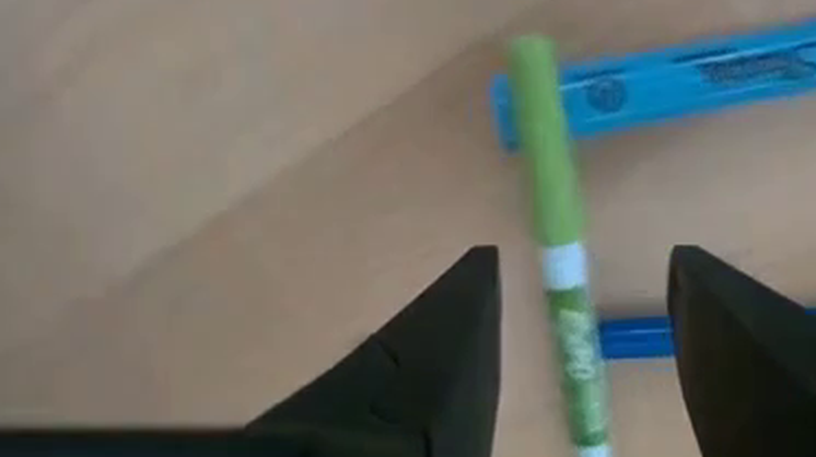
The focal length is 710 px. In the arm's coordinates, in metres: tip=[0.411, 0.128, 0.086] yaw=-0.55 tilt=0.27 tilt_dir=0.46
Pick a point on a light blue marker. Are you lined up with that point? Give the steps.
Light blue marker: pixel (749, 68)
Where the gripper would land: (505, 196)
Gap right in the image ≈ 0.054 m
Gap up in the image ≈ 0.033 m
Image right, in the arm's axes = (cos(yaw), sin(yaw)) = (cos(-0.55), sin(-0.55)) = (0.853, -0.523)
Image up, in the arm's axes = (-sin(yaw), cos(yaw)) = (0.523, 0.853)
Move = gap right × image right + gap up × image up = 0.054 × (0.853, -0.523) + 0.033 × (0.523, 0.853) = (0.063, 0.000) m
Target = tip + move = (0.411, 0.128) + (0.063, 0.000) = (0.474, 0.128) m
Length of the move = √(0.063² + 0.000²) = 0.063 m
Lined up (within 0.02 m)? 0.063 ≥ 0.02, so no
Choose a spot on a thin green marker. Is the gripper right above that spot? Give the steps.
Thin green marker: pixel (554, 245)
Where the gripper would land: (505, 196)
Gap right in the image ≈ 0.008 m
Gap up in the image ≈ -0.008 m
Image right, in the arm's axes = (cos(yaw), sin(yaw)) = (cos(-0.55), sin(-0.55)) = (0.853, -0.523)
Image up, in the arm's axes = (-sin(yaw), cos(yaw)) = (0.523, 0.853)
Move = gap right × image right + gap up × image up = 0.008 × (0.853, -0.523) + (-0.008) × (0.523, 0.853) = (0.003, -0.011) m
Target = tip + move = (0.411, 0.128) + (0.003, -0.011) = (0.414, 0.117) m
Length of the move = √(0.003² + (-0.011)²) = 0.011 m
Lined up (within 0.02 m)? 0.011 < 0.02, so yes
